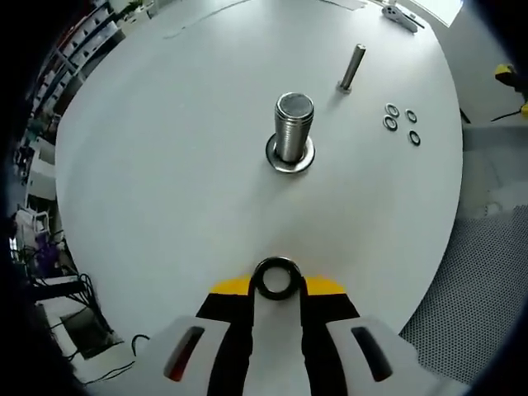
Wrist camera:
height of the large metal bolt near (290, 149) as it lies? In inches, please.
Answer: 2.8 inches
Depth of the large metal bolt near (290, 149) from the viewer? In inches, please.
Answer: 4.3 inches
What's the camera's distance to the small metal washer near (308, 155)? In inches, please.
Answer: 5.3 inches
